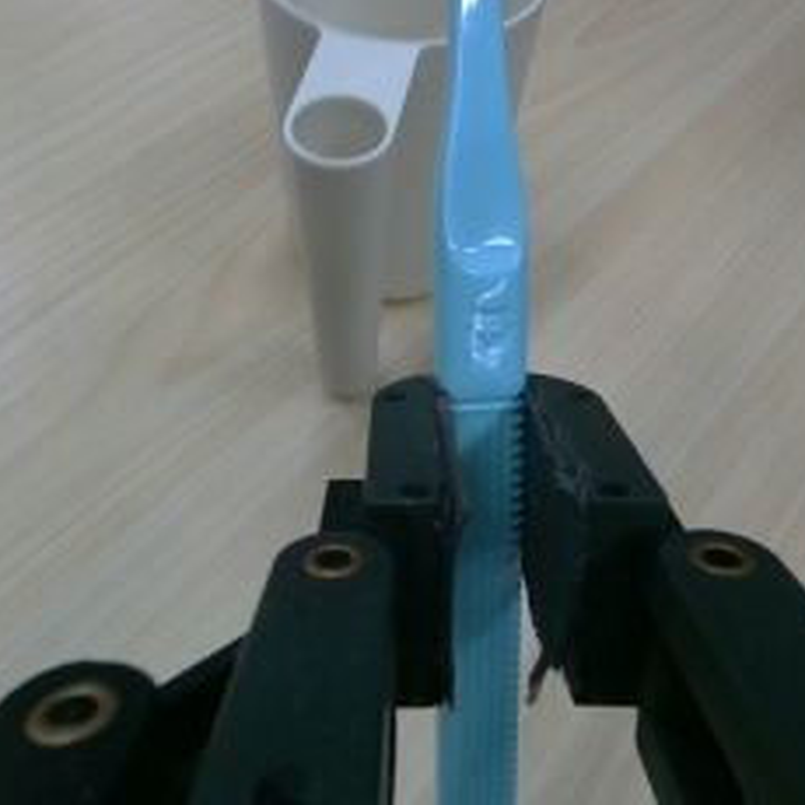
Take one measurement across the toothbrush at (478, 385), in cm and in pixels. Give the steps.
Physical size ≈ 1.1 cm
Edge pixels: (439, 385), (523, 385)
Apparent size = 523 - 439 = 84 px
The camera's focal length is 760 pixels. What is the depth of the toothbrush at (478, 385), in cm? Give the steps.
Distance from the camera = focal length · physical size / apparent size = 760 · 1.1 / 84 = 10.0 cm
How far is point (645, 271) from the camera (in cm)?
26.9
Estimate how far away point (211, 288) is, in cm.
25.2
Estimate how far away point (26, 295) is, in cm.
24.6
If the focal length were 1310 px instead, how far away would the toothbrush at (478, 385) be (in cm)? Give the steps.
Distance from the camera = focal length · physical size / apparent size = 1310 · 1.1 / 84 = 17.2 cm
